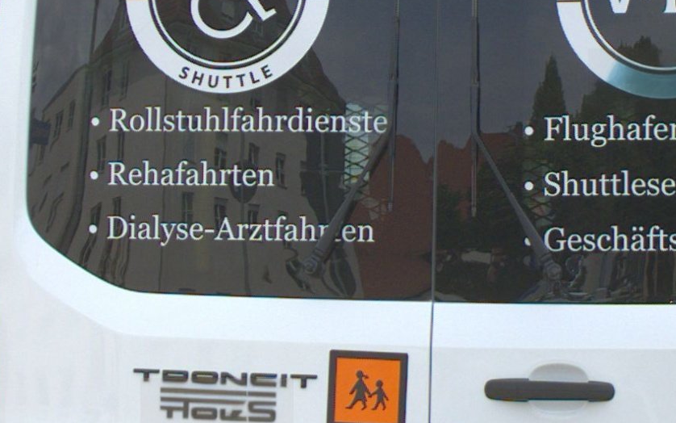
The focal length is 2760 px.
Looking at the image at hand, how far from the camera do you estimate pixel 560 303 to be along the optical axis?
16.2 feet

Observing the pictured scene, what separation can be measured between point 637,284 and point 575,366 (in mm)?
189

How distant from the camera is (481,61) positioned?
16.6ft

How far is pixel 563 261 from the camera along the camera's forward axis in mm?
5008

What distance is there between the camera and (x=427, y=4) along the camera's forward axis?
16.9 feet

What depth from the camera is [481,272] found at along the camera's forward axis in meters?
5.08

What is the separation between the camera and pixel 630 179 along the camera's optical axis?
5.08 metres

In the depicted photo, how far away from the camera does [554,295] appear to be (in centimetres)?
509

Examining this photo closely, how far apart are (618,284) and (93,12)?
3.67 feet

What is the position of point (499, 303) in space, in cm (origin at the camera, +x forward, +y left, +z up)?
(504, -29, -17)

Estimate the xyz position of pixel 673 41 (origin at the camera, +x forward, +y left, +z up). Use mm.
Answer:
(5118, -619, 310)

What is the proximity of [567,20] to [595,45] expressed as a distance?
0.09m

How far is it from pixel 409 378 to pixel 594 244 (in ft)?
1.39

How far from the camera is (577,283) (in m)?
5.00

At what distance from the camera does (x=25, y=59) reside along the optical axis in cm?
531

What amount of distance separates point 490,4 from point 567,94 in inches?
8.9

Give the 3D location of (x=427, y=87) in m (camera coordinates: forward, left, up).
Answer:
(5.15, -0.17, 0.23)

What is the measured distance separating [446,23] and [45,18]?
77 cm
